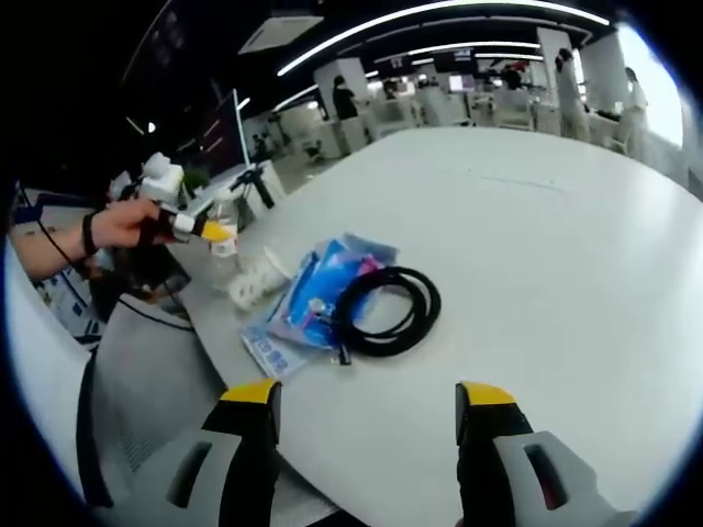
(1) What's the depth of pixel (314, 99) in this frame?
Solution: Approximately 3.526 metres
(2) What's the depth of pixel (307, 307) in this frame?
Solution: Approximately 0.246 metres
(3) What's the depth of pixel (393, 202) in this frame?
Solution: Approximately 0.429 metres
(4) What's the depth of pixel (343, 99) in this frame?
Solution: Approximately 2.686 metres
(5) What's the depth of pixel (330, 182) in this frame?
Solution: Approximately 0.647 metres
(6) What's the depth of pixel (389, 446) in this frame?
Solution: Approximately 0.147 metres
